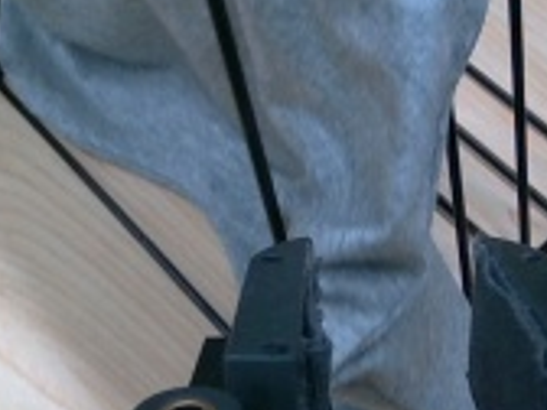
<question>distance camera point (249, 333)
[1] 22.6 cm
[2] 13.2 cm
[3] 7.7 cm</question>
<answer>[3]</answer>
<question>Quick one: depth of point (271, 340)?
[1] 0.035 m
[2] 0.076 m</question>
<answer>[2]</answer>
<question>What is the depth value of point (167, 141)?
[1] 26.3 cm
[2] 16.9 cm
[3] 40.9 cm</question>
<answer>[1]</answer>
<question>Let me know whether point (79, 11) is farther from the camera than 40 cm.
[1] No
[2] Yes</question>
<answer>[1]</answer>
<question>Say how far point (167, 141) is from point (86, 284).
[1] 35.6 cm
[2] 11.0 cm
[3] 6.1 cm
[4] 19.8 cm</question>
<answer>[3]</answer>
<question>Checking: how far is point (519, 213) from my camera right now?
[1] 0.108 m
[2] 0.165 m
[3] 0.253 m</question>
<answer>[3]</answer>
